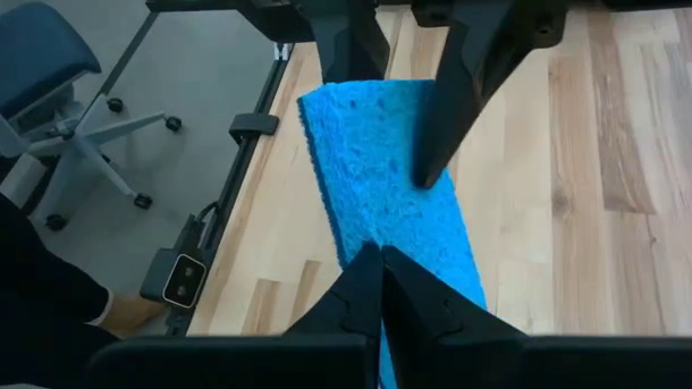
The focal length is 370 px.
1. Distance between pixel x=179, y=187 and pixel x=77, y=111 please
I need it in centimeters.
48.4 cm
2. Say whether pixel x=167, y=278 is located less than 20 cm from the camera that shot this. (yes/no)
No
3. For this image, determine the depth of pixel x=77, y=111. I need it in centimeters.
131.6 cm
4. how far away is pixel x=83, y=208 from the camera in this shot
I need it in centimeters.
170.3 cm
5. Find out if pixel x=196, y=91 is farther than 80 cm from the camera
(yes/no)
Yes
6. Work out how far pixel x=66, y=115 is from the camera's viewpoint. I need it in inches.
51.2 in
